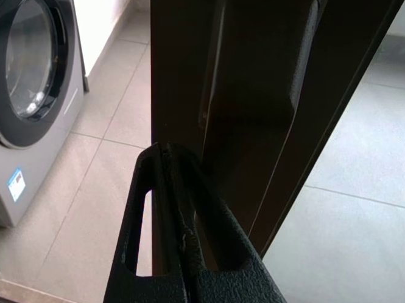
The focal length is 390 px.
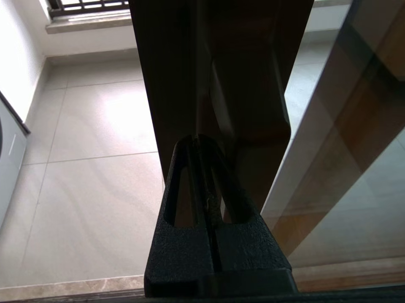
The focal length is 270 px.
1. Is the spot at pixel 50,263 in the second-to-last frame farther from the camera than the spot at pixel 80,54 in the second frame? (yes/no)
no
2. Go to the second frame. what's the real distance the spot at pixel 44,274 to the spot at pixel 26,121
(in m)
~0.85 m
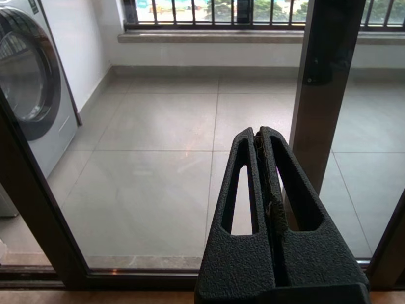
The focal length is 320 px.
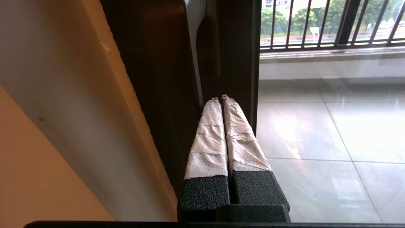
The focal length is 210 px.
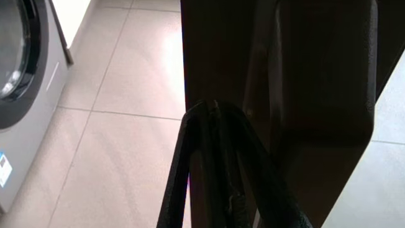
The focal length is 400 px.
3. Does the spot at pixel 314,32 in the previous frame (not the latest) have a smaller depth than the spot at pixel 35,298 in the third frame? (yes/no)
no
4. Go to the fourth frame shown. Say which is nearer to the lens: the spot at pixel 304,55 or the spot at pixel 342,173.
the spot at pixel 342,173
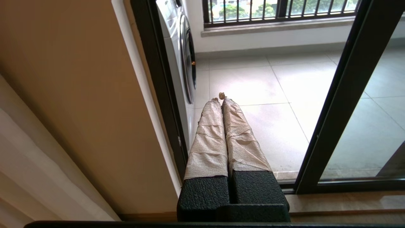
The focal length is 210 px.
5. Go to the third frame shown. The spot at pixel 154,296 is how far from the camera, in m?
~1.02 m
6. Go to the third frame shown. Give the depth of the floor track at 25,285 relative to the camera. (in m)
~1.07 m
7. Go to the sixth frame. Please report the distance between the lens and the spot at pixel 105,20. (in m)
~0.39 m
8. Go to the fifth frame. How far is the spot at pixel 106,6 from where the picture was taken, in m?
~1.81 m
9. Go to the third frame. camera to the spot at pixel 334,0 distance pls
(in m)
~0.43 m
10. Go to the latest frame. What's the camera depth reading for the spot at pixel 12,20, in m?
~0.39 m
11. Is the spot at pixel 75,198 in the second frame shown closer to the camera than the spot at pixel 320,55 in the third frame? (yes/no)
no
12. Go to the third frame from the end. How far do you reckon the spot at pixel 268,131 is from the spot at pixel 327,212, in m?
~0.62 m
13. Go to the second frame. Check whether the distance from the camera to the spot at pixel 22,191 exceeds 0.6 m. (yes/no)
yes
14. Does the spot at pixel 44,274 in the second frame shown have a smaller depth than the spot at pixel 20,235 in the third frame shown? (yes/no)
yes
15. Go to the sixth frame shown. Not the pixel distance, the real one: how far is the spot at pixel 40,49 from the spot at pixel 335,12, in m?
~2.66 m
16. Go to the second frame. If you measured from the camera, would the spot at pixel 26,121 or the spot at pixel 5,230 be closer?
the spot at pixel 5,230
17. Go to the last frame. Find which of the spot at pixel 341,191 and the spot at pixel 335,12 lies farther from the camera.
the spot at pixel 335,12
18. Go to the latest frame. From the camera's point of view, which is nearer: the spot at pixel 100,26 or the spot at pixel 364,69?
the spot at pixel 100,26
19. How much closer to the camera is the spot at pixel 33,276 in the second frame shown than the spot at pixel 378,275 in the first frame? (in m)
0.23 m
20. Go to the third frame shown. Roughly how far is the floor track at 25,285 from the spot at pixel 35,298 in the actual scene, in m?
~0.07 m
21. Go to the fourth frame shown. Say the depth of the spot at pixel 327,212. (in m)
~1.06 m
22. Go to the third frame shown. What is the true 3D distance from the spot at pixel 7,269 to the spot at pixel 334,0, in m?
~1.26 m
